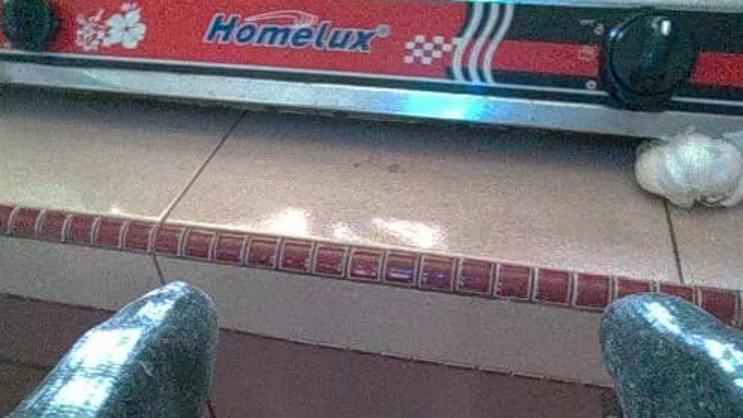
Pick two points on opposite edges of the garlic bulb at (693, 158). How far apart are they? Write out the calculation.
Actual size ≈ 3.6 cm
Opposite edges: (693, 134), (693, 204)
Size in pixels = 204 - 134 = 70 px
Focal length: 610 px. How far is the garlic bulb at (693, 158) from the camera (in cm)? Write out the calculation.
Depth = focal length * actual size / size in pixels = 610 * 3.6 / 70 = 31.4 cm
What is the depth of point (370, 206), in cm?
33.1
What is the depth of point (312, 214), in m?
0.329
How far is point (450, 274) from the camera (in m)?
0.295
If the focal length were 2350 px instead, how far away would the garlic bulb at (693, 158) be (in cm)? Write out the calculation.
Depth = focal length * actual size / size in pixels = 2350 * 3.6 / 70 = 120.9 cm
